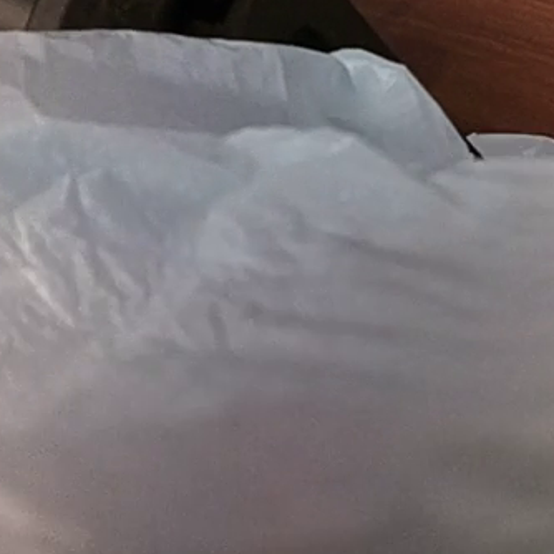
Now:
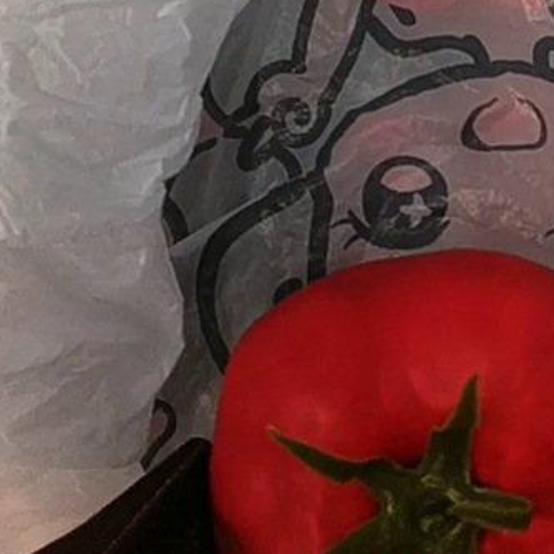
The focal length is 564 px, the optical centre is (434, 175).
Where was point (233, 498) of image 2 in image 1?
on the gripper
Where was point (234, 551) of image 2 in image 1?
on the gripper
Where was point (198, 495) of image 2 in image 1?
on the gripper
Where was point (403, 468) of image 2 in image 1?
out of view
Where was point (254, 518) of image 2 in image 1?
out of view
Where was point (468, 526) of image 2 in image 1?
out of view
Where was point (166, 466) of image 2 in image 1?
on the gripper
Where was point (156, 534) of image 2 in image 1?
on the gripper
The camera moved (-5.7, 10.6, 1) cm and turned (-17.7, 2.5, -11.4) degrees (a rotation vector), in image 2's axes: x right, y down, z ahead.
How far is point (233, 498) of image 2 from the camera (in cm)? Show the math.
Same point in image 1: it moves with the camera, so can't triangulate
Estimated depth ≈ 7.2 cm
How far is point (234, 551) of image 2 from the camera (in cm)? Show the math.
Same point in image 1: it moves with the camera, so can't triangulate
Estimated depth ≈ 7.0 cm
